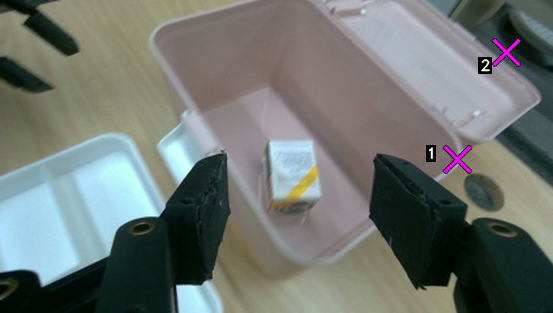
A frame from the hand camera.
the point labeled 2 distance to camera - 147.2 centimetres.
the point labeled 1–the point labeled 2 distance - 175.0 centimetres.
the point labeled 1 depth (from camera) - 20.4 centimetres.
